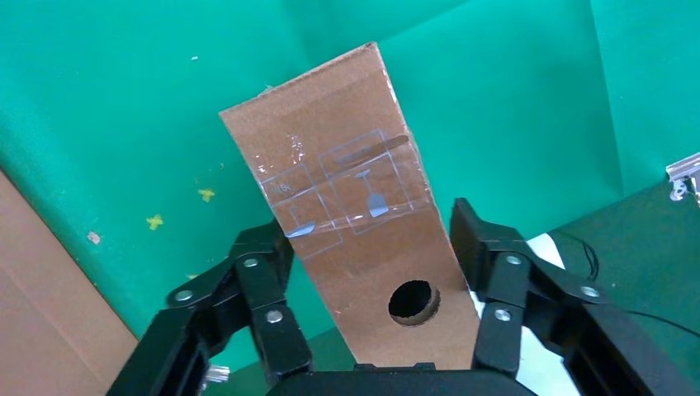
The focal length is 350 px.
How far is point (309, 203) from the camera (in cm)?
12.5
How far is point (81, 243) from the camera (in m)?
0.240
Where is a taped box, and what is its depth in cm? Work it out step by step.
Location: (322, 135)
Opposite edges: (302, 259), (432, 198)
Size in the image = √((432 − 302)² + (259 − 198)²) = 144 px
Physical size ≈ 5.2 cm
Distance from the camera = focal length × physical size ÷ size in the image = 350 × 5.2 ÷ 144 = 12.6 cm
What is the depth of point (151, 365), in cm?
8.1
